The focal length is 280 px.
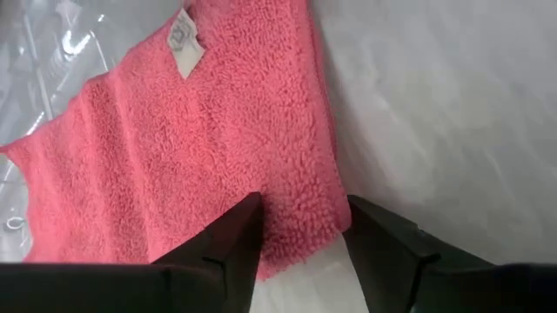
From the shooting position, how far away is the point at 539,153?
0.071 meters

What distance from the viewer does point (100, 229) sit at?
0.176 meters

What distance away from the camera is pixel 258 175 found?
0.383 feet

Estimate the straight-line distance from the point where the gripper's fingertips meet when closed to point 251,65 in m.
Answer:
0.064

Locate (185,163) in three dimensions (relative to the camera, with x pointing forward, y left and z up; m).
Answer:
(0.140, 0.047, -0.002)

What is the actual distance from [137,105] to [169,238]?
77 millimetres

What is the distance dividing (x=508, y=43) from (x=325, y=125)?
5.6cm

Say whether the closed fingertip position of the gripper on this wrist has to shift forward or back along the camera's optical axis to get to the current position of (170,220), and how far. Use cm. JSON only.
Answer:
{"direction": "forward", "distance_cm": 3.4}

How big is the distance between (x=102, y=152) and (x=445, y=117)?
183 millimetres

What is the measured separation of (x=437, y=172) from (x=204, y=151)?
0.316 ft

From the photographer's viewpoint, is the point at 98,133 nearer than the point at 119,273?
No

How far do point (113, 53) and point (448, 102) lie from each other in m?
0.193

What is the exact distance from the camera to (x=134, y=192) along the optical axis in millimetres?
161

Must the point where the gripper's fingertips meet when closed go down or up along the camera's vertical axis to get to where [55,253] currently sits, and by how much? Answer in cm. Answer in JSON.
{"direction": "down", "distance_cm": 4.8}

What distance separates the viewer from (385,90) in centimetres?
9.2

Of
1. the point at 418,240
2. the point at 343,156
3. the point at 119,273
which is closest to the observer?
the point at 119,273

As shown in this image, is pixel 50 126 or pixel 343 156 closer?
pixel 343 156

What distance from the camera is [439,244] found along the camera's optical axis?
0.215ft

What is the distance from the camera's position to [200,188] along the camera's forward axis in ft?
0.440

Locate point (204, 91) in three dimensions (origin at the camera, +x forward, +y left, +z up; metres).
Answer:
(0.134, 0.037, 0.032)

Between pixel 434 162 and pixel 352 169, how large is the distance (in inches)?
1.04

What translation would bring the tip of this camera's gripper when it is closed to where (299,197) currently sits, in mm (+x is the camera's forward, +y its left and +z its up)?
(-5, 3, 5)

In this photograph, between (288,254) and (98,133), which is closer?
(288,254)

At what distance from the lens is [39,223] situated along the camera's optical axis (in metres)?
0.212

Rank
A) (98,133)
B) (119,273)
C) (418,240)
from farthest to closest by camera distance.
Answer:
1. (98,133)
2. (418,240)
3. (119,273)

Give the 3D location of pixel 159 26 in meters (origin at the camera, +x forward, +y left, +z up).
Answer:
(0.154, 0.067, 0.073)

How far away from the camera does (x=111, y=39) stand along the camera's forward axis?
0.585 ft
